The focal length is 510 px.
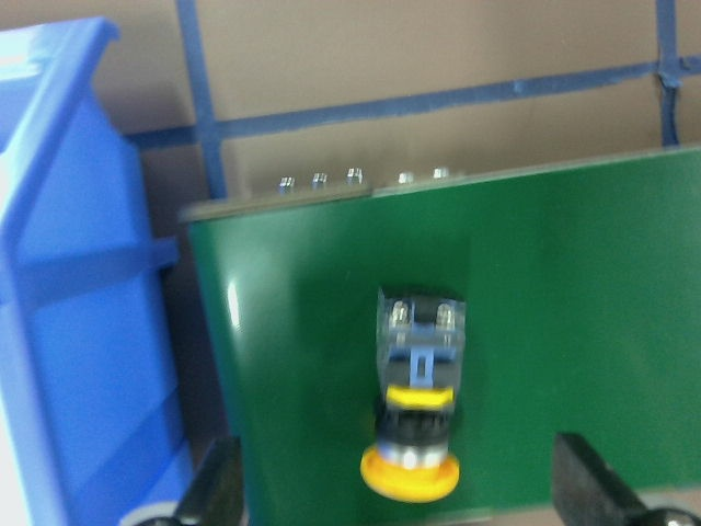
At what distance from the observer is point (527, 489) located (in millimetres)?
227

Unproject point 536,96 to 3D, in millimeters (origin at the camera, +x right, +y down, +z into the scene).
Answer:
(99, -91, 275)

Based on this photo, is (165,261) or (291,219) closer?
(291,219)

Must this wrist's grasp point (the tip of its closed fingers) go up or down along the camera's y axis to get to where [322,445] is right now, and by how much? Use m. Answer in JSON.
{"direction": "down", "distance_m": 0.021}

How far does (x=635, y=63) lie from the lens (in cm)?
27.5

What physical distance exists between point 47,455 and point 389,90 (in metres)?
0.223

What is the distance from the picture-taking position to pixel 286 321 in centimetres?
21.6

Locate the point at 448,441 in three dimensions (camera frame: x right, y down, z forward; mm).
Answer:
(41, 76, 219)

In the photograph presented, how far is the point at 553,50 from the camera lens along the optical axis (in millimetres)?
273

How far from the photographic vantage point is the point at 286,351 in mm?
217

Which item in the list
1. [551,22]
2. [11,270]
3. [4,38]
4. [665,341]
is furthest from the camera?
[551,22]

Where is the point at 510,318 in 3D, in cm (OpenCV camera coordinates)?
(6.8, 2.3, 21.9)

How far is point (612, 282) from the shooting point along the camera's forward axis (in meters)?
0.219

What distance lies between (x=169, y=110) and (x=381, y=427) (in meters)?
0.197

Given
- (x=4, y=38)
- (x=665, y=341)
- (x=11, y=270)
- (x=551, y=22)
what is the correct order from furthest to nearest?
(x=551, y=22) → (x=665, y=341) → (x=4, y=38) → (x=11, y=270)

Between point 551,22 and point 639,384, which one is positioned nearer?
point 639,384

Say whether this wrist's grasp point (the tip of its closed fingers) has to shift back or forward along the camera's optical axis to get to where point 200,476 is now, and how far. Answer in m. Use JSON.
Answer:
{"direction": "back", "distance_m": 0.038}

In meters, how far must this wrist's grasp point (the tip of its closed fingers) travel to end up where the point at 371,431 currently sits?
0.062

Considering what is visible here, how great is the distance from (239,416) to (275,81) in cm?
17.2

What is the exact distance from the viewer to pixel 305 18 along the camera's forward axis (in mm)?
267

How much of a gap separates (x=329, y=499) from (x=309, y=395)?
0.048 metres

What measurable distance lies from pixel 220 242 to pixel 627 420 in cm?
19.4

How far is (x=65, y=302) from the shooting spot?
7.29 inches

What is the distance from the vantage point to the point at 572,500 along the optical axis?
13.1 cm

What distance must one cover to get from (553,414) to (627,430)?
3.4cm

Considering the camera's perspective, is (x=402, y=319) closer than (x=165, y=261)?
Yes

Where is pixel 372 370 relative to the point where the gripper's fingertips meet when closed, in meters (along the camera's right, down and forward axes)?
(-0.004, -0.012, 0.058)
